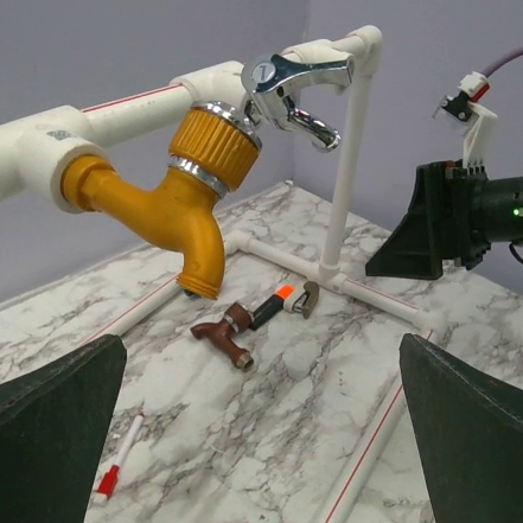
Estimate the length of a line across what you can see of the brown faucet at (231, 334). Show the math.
Actual size ≈ 6.7 cm
Endpoints: (220, 349), (248, 311)
Size in the image = √((248 − 220)² + (349 − 311)²) = 47 px
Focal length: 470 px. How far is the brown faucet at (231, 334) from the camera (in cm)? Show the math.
Depth = focal length × actual size ÷ size in the image = 470 × 6.7 ÷ 47 = 67.0 cm
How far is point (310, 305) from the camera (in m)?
0.725
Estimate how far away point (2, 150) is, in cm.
22.4
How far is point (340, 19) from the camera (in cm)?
85.4
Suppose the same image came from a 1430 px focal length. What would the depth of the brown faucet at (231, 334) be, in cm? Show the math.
Depth = focal length × actual size ÷ size in the image = 1430 × 6.7 ÷ 47 = 203.9 cm
